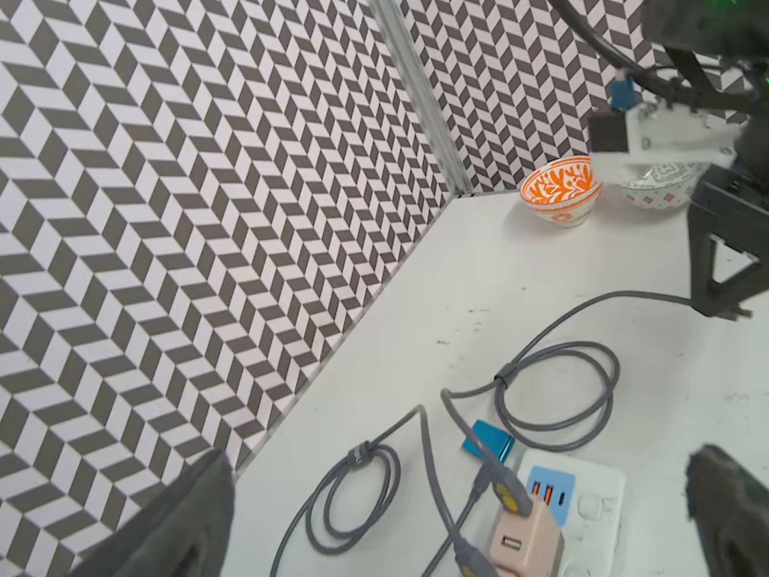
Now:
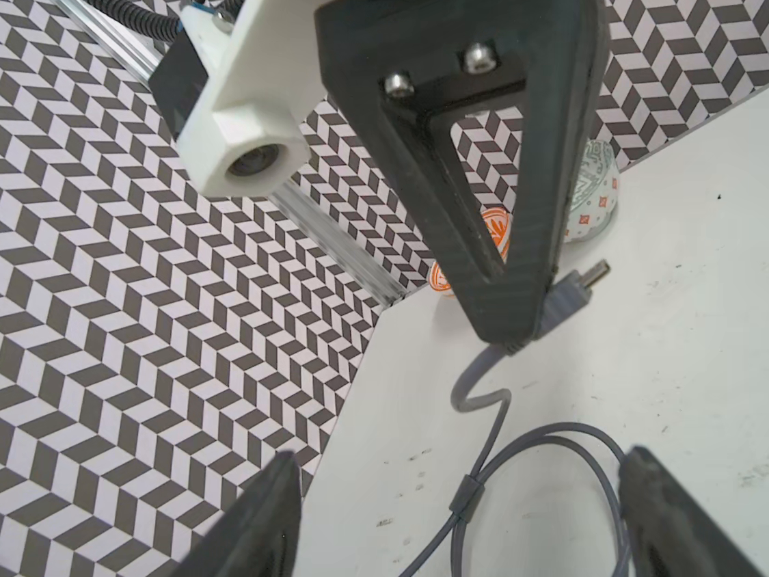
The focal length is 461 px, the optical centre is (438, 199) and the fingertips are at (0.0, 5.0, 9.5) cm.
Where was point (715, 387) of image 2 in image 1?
[728, 344]
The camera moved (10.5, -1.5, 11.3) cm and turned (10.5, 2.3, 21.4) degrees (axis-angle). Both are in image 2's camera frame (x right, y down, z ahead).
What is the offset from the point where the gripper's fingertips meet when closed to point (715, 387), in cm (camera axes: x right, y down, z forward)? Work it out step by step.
Match in image 1: (728, 344)
Lens distortion: small
Corrected for the turn = (728, 344) rotated by (-10.5, -2.3, -21.4) degrees = (767, 316)
Parallax in y = 316 - 387 = -71 px
Pixels from centre = 316 - 199 = 117 px
Depth = (focal length * move down - pixels from centre * move ahead) / parallax = (461 * (-1.5) - 117 * 11.3) / (-71) = (-691.5 - 1322.1) / (-71) = -2013.6 / (-71) = 28.4 cm
Right of the camera: about 16.9 cm
Down from the camera: about 10.7 cm
Offset = (right, down, depth) - fingertips = (16.9, 10.7, 28.4) - (0.0, 5.0, 9.5) = (16.9, 5.7, 18.9) cm
Is that point where the fingertips would close? no
